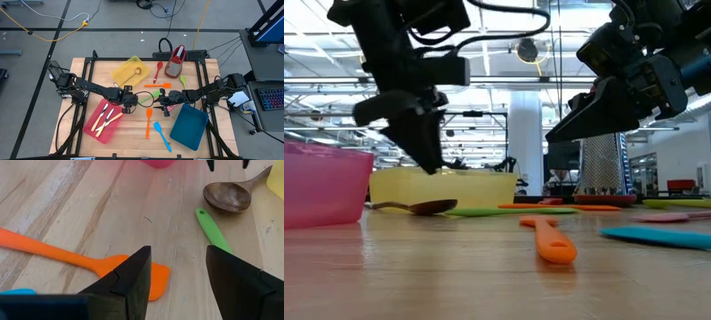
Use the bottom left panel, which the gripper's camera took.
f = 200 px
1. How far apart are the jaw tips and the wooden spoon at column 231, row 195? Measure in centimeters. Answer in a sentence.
The wooden spoon at column 231, row 195 is located 17.9 centimeters from the end effector's fingertips.
